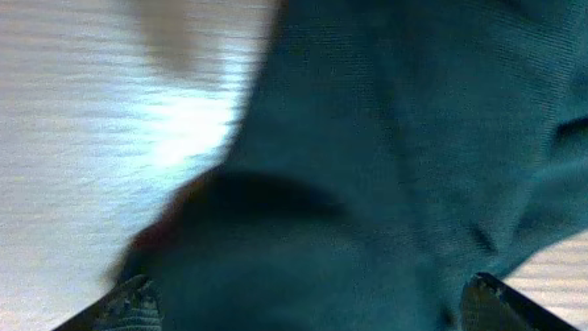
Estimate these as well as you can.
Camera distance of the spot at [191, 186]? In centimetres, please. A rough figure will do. 16
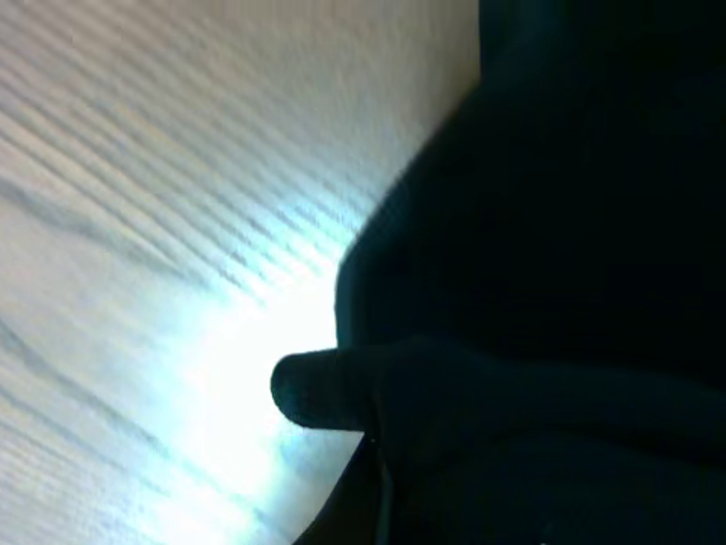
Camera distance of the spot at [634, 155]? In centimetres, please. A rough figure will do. 14
